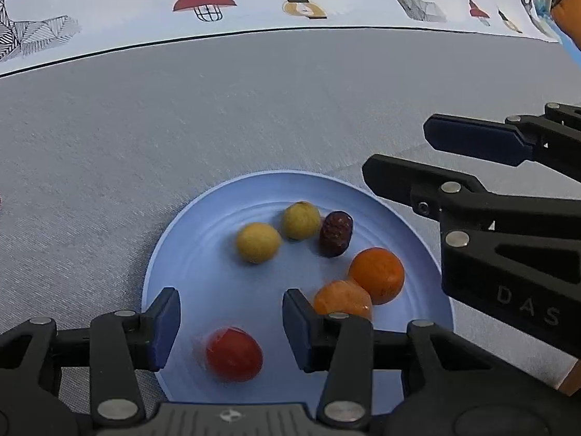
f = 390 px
Prompt: For the red fruit near (233,354) to end up at the dark red date, does it shift right or left?
Response: Right.

Prompt: Please state whether the red fruit near (233,354) is down or up from the grey cloth near (193,127) in the image frame.
Response: Down.

Prompt: Looking at the picture, would you say the dark red date is left or right of the blue plate near (162,272)?
Response: Right.

Prompt: Considering only width, is the red fruit near (233,354) narrow enough to pass between fingers opened to 1.3 cm? Write 1 for yes and 0 for no.
Response: 0

